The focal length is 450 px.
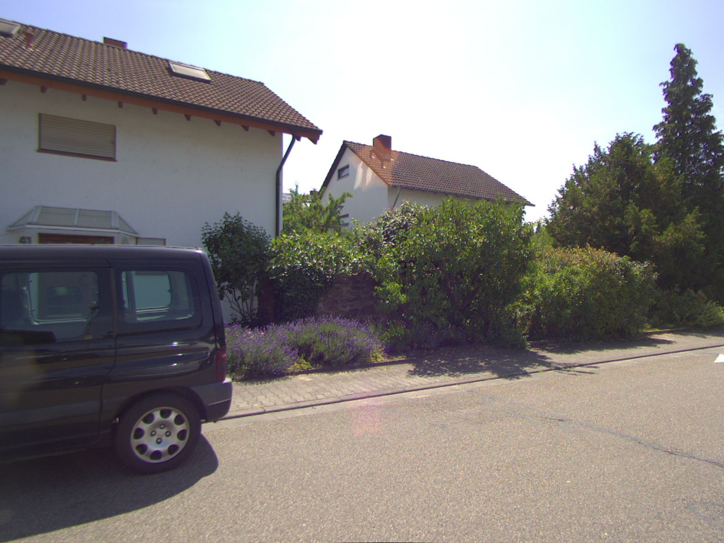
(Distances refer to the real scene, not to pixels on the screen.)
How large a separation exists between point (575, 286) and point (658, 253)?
696cm

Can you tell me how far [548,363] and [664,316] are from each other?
972 centimetres

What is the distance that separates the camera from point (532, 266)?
367 inches

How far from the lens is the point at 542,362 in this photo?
26.6 feet

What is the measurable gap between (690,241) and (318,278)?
43.0 ft

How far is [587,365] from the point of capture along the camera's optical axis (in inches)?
318

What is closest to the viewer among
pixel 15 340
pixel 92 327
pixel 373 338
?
pixel 15 340

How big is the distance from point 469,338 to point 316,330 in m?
3.80

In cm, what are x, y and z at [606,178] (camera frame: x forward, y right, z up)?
(1710, 968, 355)

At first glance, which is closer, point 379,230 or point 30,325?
point 30,325

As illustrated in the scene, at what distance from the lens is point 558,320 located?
34.1 ft

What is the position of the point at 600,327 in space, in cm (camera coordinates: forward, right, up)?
(1133, 626, -142)

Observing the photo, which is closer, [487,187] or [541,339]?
[541,339]

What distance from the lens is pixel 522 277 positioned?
985cm

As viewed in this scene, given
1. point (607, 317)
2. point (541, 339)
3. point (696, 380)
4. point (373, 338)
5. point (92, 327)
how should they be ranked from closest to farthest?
point (92, 327) < point (696, 380) < point (373, 338) < point (541, 339) < point (607, 317)

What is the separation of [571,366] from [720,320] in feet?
38.7

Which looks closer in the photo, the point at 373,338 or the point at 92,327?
the point at 92,327

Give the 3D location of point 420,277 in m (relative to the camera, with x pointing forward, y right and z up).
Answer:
(9.93, 1.31, -0.13)

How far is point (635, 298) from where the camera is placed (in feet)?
40.3

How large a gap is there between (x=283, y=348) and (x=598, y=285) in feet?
27.7

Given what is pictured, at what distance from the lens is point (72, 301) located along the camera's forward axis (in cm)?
343

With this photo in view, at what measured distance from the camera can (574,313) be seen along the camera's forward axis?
11531mm

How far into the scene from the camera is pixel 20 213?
404 inches
